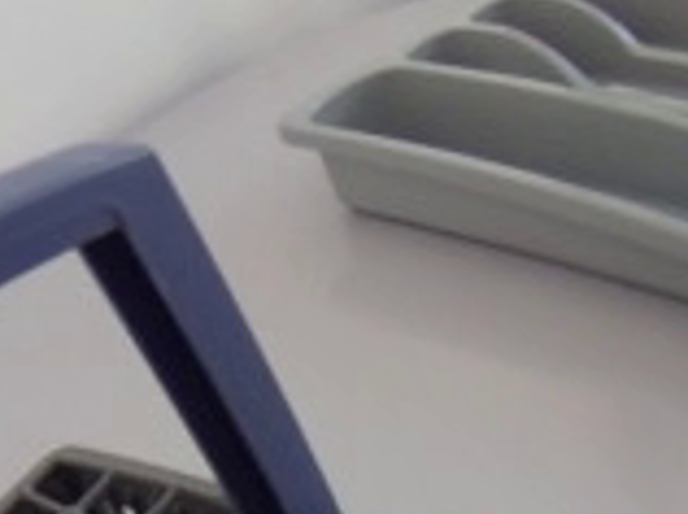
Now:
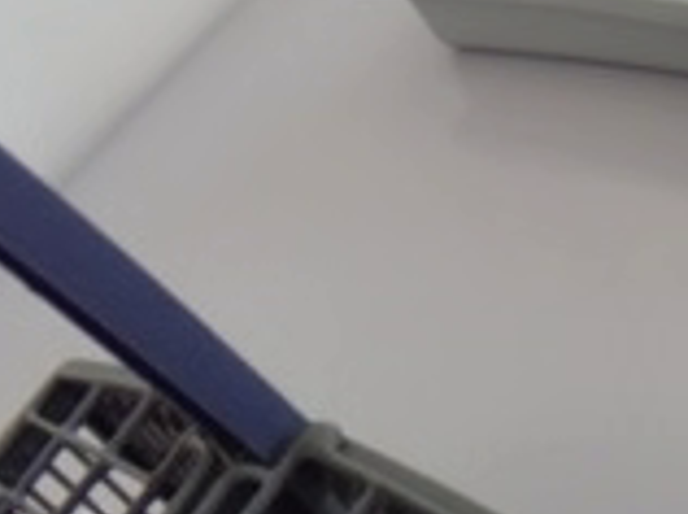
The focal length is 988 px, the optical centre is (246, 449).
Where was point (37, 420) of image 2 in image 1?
[36, 498]
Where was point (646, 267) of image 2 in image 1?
[534, 436]
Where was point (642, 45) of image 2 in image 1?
[540, 236]
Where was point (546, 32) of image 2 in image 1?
[448, 211]
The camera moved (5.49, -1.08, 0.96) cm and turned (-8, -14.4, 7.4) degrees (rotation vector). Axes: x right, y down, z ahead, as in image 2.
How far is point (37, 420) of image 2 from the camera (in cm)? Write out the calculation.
Same point in image 1: (36, 498)
Lens distortion: small
Corrected for the turn = (36, 498) rotated by (8, 14.4, -7.4) degrees = (286, 370)
Parallax in x = 286 - 37 = 249 px
Pixels from centre = 286 - 246 = 40 px
Depth = (focal length × move right - pixels from centre × move ahead) / parallax = (988 × 5.49 - 40 × 0.96) / 249 = (5424.12 - 38.4) / 249 = 5385.72 / 249 = 21.6 cm
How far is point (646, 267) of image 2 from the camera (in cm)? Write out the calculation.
Same point in image 1: (534, 436)
Lens distortion: too large to triangulate
Estimated depth ≈ 30.7 cm
